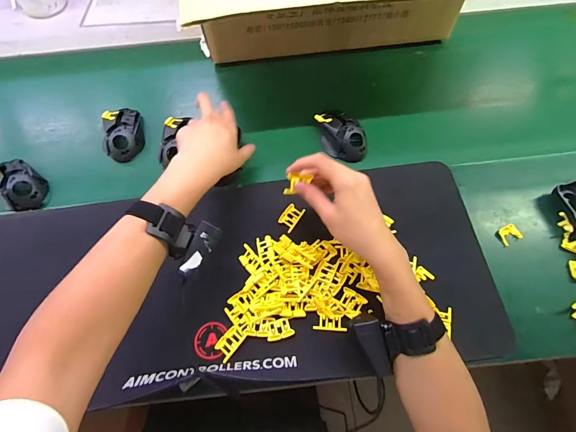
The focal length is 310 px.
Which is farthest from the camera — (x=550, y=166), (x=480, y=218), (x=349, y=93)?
(x=349, y=93)

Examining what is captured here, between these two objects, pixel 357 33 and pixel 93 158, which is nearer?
pixel 93 158

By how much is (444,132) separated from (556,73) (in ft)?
2.708

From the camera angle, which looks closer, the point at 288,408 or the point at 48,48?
the point at 288,408

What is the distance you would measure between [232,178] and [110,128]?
0.785ft

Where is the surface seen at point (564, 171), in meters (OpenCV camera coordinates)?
(0.471, -0.075, 0.536)

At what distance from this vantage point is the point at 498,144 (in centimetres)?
58.0

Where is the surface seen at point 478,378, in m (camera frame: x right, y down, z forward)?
(0.759, 0.645, 1.248)

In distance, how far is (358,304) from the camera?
43.1 centimetres

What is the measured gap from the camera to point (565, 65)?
1.043 meters

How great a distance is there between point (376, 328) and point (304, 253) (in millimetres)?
136

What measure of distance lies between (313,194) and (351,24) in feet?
1.379

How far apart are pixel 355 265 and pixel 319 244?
5.9 cm

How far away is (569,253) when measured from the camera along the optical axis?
1.504 ft

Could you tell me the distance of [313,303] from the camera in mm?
433

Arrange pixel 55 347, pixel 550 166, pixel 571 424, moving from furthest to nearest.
pixel 571 424 → pixel 550 166 → pixel 55 347

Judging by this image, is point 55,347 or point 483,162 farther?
point 483,162

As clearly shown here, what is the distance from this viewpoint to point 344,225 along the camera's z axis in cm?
37.1

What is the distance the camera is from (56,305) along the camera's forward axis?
10.64 inches

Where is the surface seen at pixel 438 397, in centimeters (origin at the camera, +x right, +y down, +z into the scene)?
(16.6, 20.1, 34.7)

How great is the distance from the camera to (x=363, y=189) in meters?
0.370

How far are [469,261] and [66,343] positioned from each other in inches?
20.89

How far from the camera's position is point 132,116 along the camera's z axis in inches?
23.05
